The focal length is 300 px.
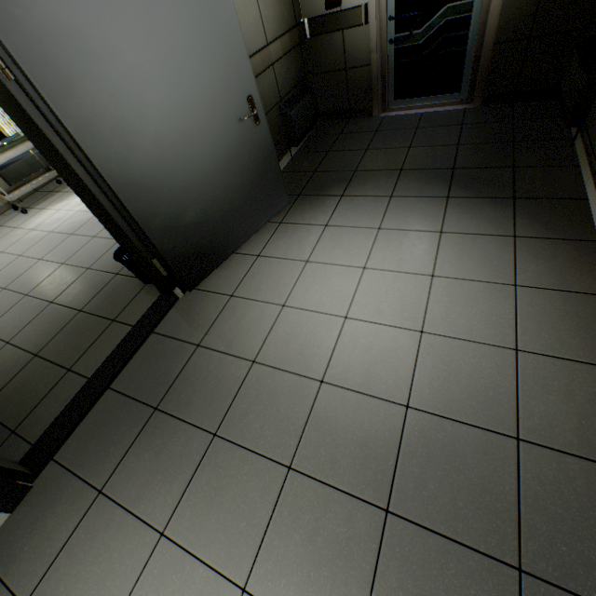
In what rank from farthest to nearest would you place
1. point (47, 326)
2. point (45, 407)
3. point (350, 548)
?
point (47, 326), point (45, 407), point (350, 548)

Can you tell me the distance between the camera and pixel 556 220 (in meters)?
2.23

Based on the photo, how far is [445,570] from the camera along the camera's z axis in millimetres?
1191

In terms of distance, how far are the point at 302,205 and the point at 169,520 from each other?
9.13 ft

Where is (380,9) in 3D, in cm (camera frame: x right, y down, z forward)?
(96, -337, 349)

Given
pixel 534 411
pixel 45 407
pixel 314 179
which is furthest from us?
pixel 314 179

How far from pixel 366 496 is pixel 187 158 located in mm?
2399

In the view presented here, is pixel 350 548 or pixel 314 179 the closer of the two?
pixel 350 548

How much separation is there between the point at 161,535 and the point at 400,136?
14.2 feet

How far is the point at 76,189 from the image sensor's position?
1.93 metres

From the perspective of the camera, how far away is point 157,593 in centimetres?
135

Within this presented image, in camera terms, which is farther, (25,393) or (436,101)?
(436,101)

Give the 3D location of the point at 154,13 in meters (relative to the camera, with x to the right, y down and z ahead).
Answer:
(-0.84, -1.66, 1.74)

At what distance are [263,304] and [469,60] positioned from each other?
152 inches

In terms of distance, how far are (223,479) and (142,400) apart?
841 millimetres

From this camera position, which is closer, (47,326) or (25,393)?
(25,393)

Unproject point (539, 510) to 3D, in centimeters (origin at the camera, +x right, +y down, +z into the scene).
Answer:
(101, 89, 124)

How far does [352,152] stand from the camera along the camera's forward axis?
3699 mm

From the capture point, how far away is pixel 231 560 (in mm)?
1369

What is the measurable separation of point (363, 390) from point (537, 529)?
0.89 meters

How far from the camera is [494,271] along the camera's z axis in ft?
6.77

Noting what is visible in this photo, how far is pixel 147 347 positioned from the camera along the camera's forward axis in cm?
235

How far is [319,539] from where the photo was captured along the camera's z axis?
4.41ft
